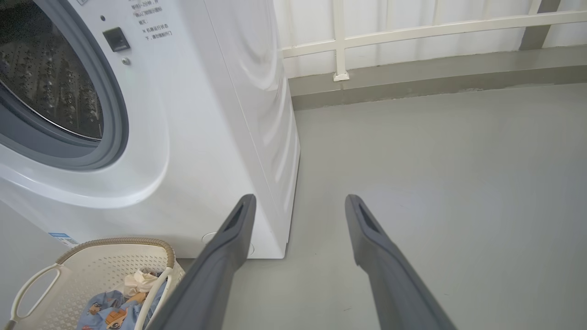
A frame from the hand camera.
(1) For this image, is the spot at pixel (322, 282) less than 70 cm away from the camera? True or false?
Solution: True
